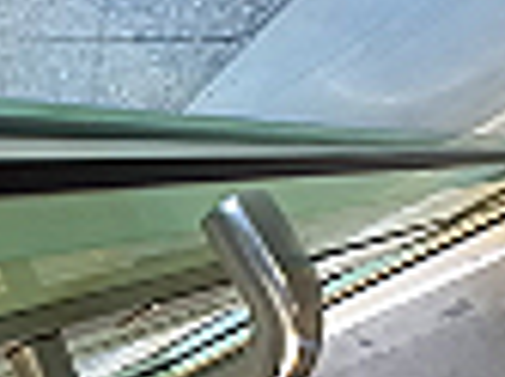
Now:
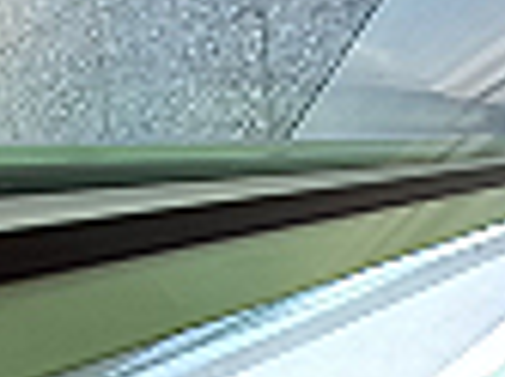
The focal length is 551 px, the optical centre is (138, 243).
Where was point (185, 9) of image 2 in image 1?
out of view
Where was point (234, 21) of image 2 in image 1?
out of view
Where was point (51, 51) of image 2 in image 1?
out of view
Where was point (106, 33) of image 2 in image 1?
out of view
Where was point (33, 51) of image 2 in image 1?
out of view
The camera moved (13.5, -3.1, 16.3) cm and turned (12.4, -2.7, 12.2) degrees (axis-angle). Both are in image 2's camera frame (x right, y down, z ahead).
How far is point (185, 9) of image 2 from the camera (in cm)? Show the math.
Same point in image 1: out of view, so can't triangulate
Depth ≈ 115.1 cm
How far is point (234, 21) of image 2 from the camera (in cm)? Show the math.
Same point in image 1: out of view, so can't triangulate
Depth ≈ 108.6 cm
